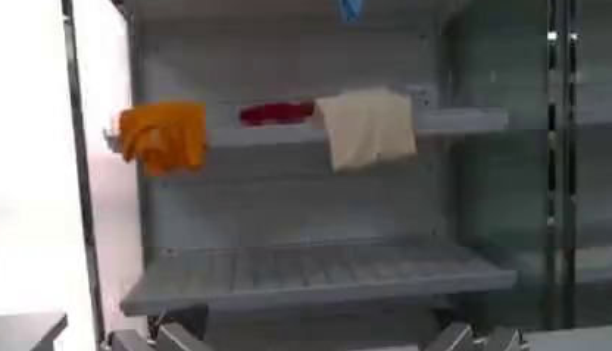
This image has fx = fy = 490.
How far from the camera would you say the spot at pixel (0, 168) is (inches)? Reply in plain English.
The distance from the camera to the spot at pixel (0, 168) is 61.8 in.

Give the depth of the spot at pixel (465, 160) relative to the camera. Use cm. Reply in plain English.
Relative to the camera, the spot at pixel (465, 160) sits at a depth of 136.5 cm.

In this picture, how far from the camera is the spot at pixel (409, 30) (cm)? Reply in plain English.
From the viewpoint of this photo, the spot at pixel (409, 30) is 146.0 cm away.

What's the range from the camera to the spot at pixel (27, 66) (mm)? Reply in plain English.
The distance from the camera to the spot at pixel (27, 66) is 1563 mm.

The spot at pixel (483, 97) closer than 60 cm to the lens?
No.

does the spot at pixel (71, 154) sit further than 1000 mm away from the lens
Yes.

